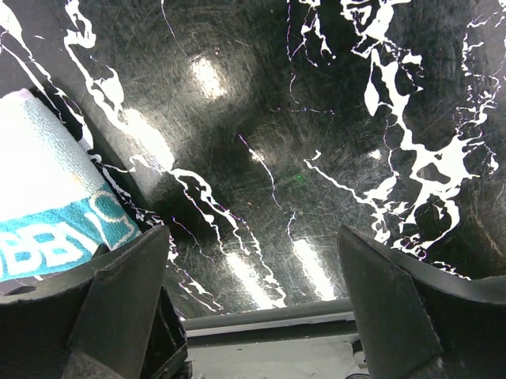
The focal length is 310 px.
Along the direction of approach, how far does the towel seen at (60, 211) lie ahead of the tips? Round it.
4 centimetres

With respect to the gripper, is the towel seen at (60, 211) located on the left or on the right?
left

